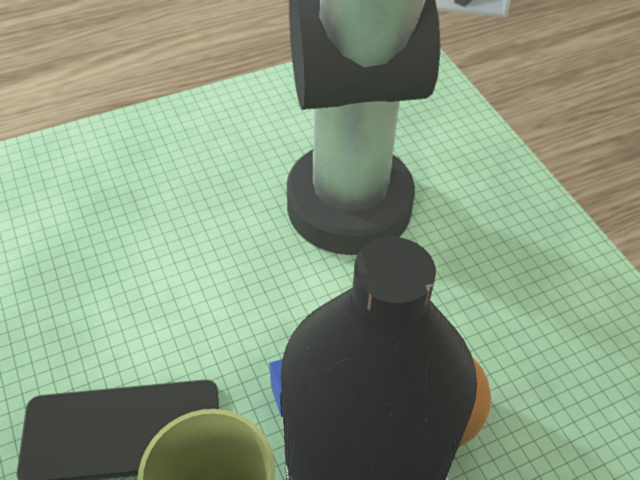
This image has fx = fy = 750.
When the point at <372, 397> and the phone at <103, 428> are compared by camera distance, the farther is the phone at <103, 428>.
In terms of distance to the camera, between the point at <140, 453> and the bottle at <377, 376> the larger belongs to the point at <140, 453>.
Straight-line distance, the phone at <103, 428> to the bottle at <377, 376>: 33 centimeters.
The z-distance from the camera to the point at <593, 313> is 63 centimeters.
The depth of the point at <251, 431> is 46 centimeters.
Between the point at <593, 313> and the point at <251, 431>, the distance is 33 centimeters.
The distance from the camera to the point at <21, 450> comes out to 54 centimeters.
